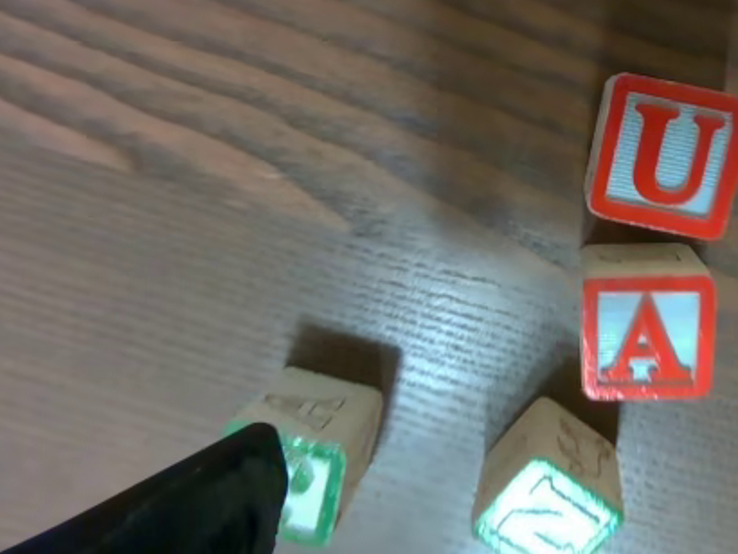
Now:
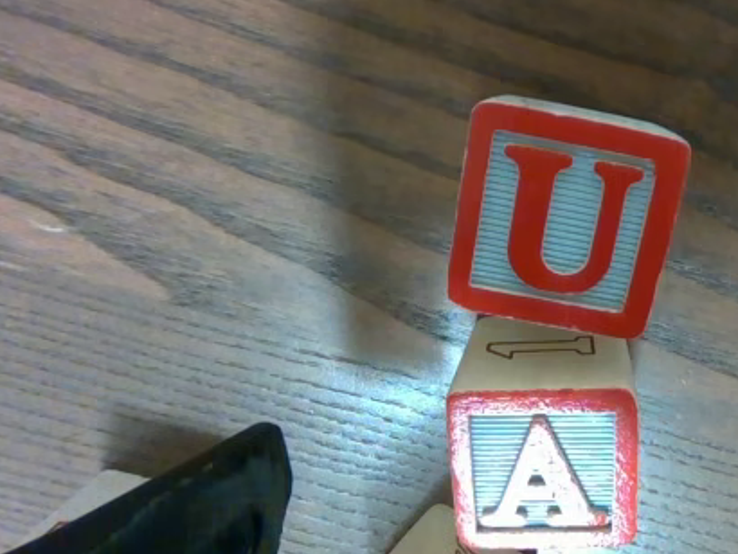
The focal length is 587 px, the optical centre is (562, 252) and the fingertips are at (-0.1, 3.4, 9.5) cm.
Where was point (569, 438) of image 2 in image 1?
[666, 312]
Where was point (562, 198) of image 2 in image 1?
[670, 140]
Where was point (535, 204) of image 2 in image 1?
[652, 142]
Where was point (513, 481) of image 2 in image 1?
[626, 345]
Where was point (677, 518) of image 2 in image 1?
[727, 412]
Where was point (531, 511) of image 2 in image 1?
[636, 370]
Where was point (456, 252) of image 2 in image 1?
[598, 175]
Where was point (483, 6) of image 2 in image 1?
[599, 15]
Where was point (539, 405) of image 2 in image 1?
[647, 287]
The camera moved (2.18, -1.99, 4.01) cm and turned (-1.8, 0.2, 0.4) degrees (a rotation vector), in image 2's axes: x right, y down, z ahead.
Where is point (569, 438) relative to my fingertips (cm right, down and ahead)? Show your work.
Match in image 1: (666, 312)
Lens distortion: small
With the camera's turn undone = (666, 312) rotated by (1.8, -0.2, -0.4) degrees = (664, 293)
Parallax in y = 293 - 438 = -145 px
Pixels from centre = 293 - 252 = 41 px
Depth = (focal length * move down - pixels from centre * move ahead) / parallax = (587 * (-1.99) - 41 * 4.01) / (-145) = (-1168.13 - 164.41) / (-145) = -1332.54 / (-145) = 9.2 cm
Right of the camera = (x - centre x) * depth / focal length = (569 - 562) * 9.2 / 587 = 0.1 cm
Down from the camera = (y - centre y) * depth / focal length = (438 - 252) * 9.2 / 587 = 2.9 cm
Offset = (right, down, depth) - fingertips = (0.1, 2.9, 9.2) - (-0.1, 3.4, 9.5) = (0.2, -0.5, -0.3) cm
Between the fingers? yes
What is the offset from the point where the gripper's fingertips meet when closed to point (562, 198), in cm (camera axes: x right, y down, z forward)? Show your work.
Match in image 1: (670, 140)
Lens distortion: small
With the camera's turn undone = (670, 140) rotated by (1.8, -0.2, -0.4) degrees = (668, 120)
Parallax in x = 668 - 562 = 106 px
Pixels from centre = 668 - 562 = 106 px
Depth = (focal length * move right - pixels from centre * move ahead) / parallax = (587 * 2.18 - 106 * 4.01) / 106 = (1279.66 - 425.06) / 106 = 854.6 / 106 = 8.1 cm
Right of the camera = (x - centre x) * depth / focal length = (562 - 562) * 8.1 / 587 = 0.0 cm
Down from the camera = (y - centre y) * depth / focal length = (198 - 252) * 8.1 / 587 = -0.7 cm
Offset = (right, down, depth) - fingertips = (0.0, -0.7, 8.1) - (-0.1, 3.4, 9.5) = (0.1, -4.1, -1.4) cm
Between the fingers? no
